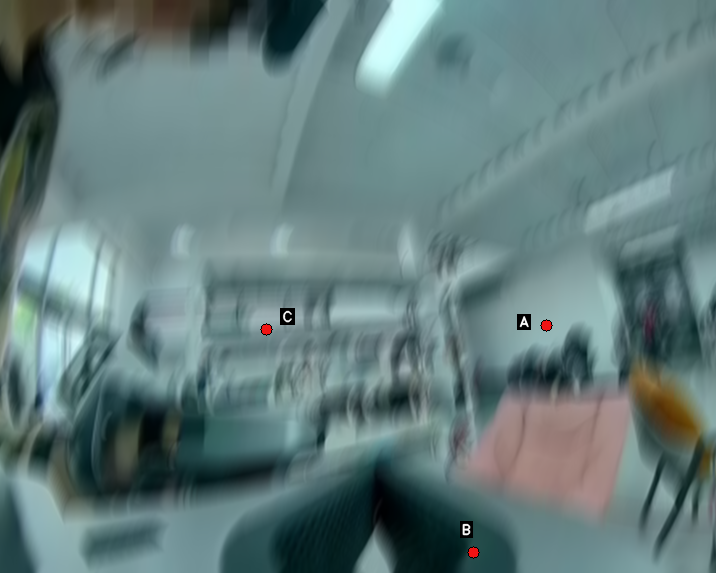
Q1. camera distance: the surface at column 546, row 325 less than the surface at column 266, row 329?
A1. no

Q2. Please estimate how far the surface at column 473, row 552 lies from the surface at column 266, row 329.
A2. 1.5 metres

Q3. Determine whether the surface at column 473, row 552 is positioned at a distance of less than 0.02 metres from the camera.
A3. no

